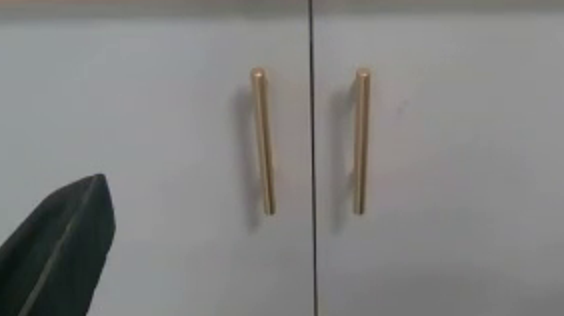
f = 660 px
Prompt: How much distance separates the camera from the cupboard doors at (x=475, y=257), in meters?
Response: 0.648 meters

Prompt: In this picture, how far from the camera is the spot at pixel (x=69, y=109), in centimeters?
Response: 54.3 centimeters

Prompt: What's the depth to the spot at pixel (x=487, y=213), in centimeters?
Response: 60.6 centimeters

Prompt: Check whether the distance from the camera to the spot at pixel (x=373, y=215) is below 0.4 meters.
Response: No

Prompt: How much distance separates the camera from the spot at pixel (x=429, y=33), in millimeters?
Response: 487 millimeters

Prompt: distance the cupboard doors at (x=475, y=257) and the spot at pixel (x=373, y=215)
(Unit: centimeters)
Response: 12.5 centimeters

